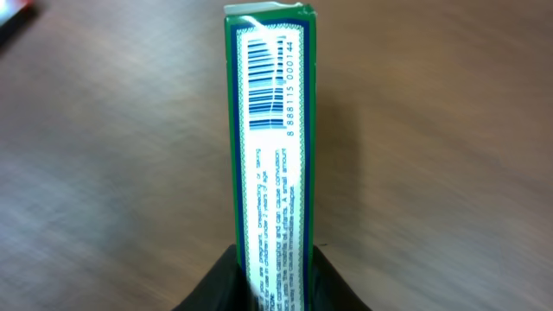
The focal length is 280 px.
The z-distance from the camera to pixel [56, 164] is 0.137 m.
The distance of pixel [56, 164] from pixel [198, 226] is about 0.077 m.
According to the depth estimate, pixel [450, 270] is 0.131 m from the camera.
